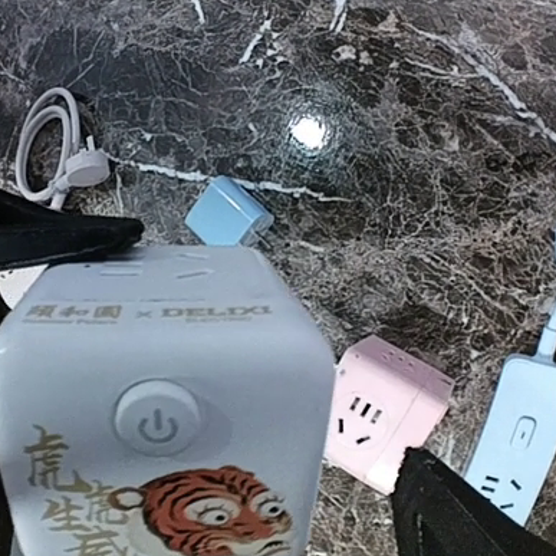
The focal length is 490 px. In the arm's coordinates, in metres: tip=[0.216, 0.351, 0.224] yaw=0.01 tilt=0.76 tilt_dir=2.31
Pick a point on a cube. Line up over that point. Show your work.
Cube: pixel (154, 417)
Where the gripper would land: (207, 481)
Error right in the image ≈ 0.008 m (measured in the arm's xy plane; from this camera angle, the point appears left of the landing spot)
Error up in the image ≈ 0.022 m
Image right, in the arm's axes = (cos(yaw), sin(yaw)) = (cos(0.01), sin(0.01)) = (1.000, 0.010)
Image up, in the arm's axes = (-sin(yaw), cos(yaw)) = (-0.010, 1.000)
Move = error right × image right + error up × image up = 0.008 × (1.000, 0.010) + 0.022 × (-0.010, 1.000) = (0.008, 0.022) m
Target = tip + move = (0.216, 0.351) + (0.008, 0.022) = (0.224, 0.373) m
Length of the move = √(0.008² + 0.022²) = 0.023 m
Lined up before moving (within 0.02 m)? 0.023 ≥ 0.02, so no
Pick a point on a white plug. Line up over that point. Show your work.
White plug: pixel (86, 168)
Where the gripper would land: (207, 481)
Error right in the image ≈ -0.234 m
Error up in the image ≈ 0.130 m
Image right, in the arm's axes = (cos(yaw), sin(yaw)) = (cos(0.01), sin(0.01)) = (1.000, 0.010)
Image up, in the arm's axes = (-sin(yaw), cos(yaw)) = (-0.010, 1.000)
Move = error right × image right + error up × image up = -0.234 × (1.000, 0.010) + 0.130 × (-0.010, 1.000) = (-0.235, 0.128) m
Target = tip + move = (0.216, 0.351) + (-0.235, 0.128) = (-0.019, 0.479) m
Length of the move = √((-0.235)² + 0.128²) = 0.268 m
Lined up before moving (within 0.02 m)? 0.268 ≥ 0.02, so no
